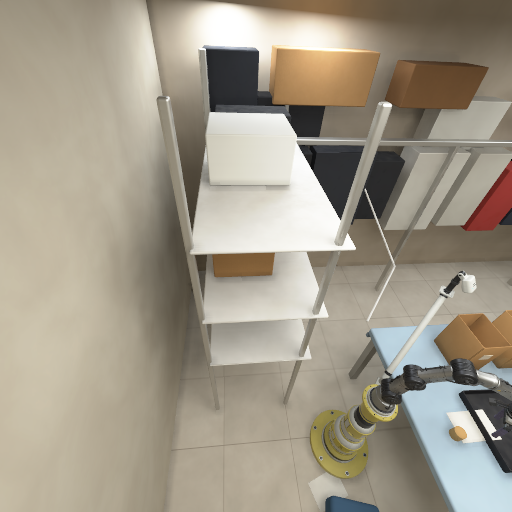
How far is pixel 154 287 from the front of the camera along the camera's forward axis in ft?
5.19

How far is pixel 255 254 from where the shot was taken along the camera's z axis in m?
1.31

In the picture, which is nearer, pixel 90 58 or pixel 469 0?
pixel 90 58

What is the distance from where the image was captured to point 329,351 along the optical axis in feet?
8.13

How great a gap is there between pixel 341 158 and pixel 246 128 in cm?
104.9

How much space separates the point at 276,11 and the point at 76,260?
192.9 centimetres

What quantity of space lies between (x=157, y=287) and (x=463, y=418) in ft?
6.24

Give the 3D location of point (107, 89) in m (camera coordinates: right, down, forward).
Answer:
(-0.598, -0.670, 1.037)

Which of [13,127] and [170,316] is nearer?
[13,127]

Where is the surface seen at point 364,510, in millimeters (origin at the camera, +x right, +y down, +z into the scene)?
(651, 1527, 1547)

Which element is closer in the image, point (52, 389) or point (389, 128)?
point (52, 389)

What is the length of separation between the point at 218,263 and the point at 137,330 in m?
0.52

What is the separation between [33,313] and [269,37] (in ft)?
6.76

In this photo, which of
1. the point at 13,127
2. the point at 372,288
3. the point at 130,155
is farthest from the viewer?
the point at 372,288

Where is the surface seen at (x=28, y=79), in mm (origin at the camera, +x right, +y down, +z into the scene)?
(-553, -429, 627)

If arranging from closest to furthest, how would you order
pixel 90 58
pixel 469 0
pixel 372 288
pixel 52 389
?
pixel 52 389 → pixel 90 58 → pixel 469 0 → pixel 372 288

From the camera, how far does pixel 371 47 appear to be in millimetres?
1825

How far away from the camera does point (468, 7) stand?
5.655 ft

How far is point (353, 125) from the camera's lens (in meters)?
2.17

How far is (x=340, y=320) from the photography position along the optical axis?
2741 mm

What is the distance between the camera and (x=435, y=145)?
6.223 feet

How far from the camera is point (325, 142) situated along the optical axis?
1813mm

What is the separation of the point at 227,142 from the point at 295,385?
201.7 cm
